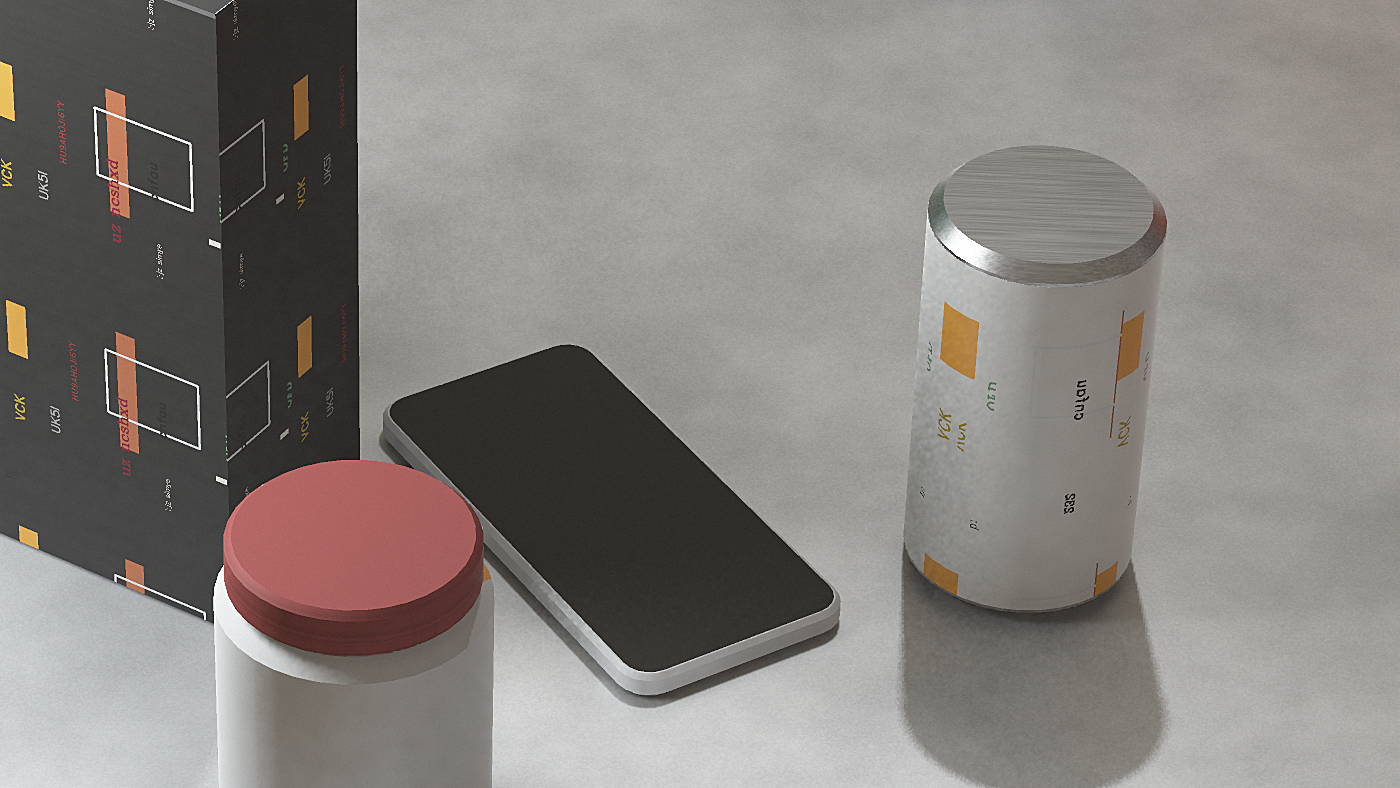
**Compute the depth of point x=1066, y=503 in camera coordinates.
1. 1.41 metres
2. 6.38 metres
3. 13.59 metres
4. 3.00 metres**
1

**What's the camera depth reading for the phone at pixel x=613, y=519?
1. 0.38 metres
2. 0.75 metres
3. 2.82 metres
4. 1.45 metres**
4

**Let me know the depth of the jar at pixel x=354, y=634.
1. 1.26 metres
2. 0.78 metres
3. 0.48 metres
4. 2.03 metres**
1

**Camera-to-point x=1052, y=605 range?
1. 2.97 metres
2. 6.16 metres
3. 0.69 metres
4. 1.43 metres**
4

